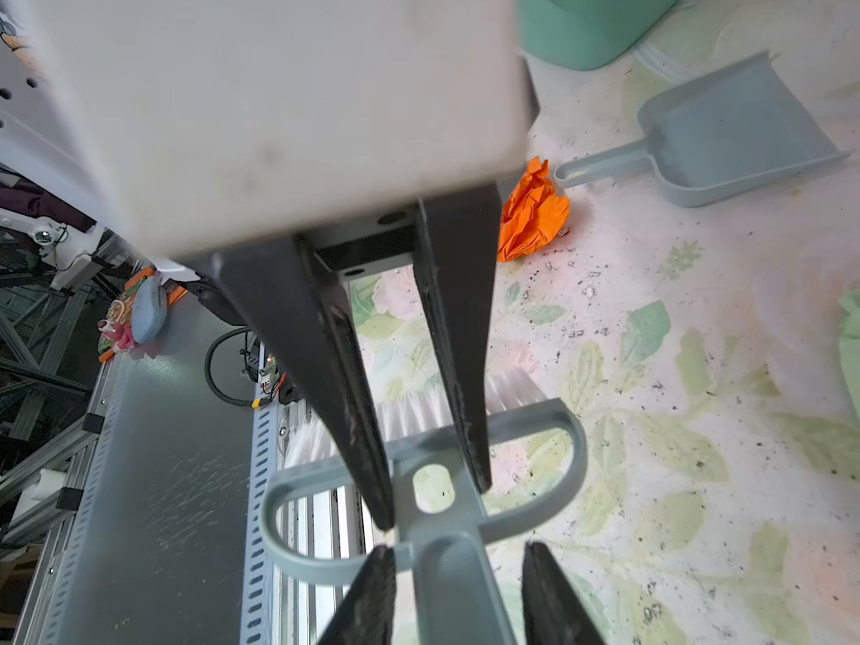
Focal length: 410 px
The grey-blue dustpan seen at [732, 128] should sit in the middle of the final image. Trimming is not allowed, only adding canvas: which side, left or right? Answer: right
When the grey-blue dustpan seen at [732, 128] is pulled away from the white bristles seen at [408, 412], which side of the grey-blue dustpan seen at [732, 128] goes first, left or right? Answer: right
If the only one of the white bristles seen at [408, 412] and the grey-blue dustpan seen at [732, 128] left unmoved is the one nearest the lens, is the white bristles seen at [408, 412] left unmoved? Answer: yes
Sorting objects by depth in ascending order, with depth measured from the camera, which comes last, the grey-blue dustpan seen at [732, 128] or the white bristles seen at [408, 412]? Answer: the grey-blue dustpan
